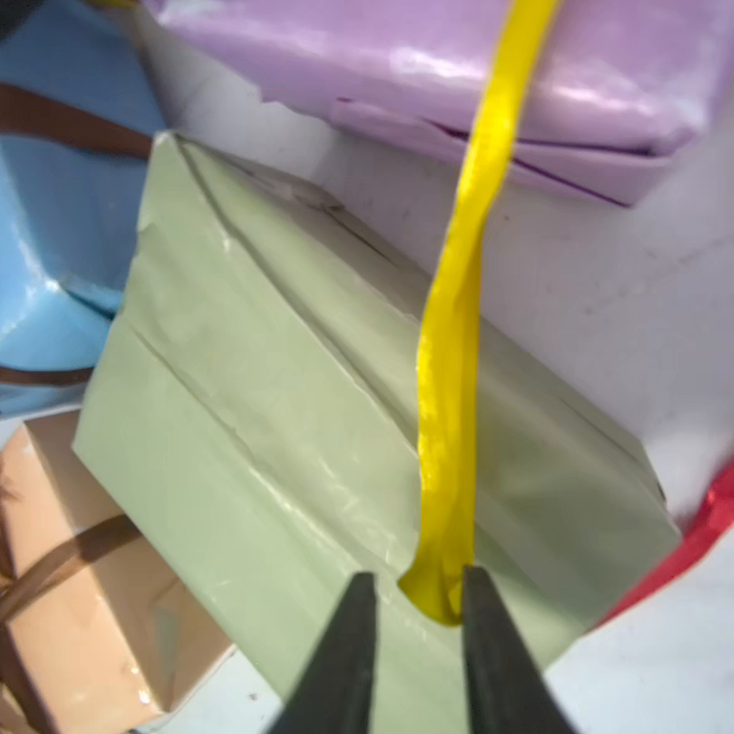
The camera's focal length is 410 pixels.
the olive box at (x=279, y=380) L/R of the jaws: left
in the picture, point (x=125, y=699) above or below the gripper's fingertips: below
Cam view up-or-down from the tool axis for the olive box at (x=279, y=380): up
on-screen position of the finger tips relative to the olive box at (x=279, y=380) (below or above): below
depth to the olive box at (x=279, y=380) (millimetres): 119
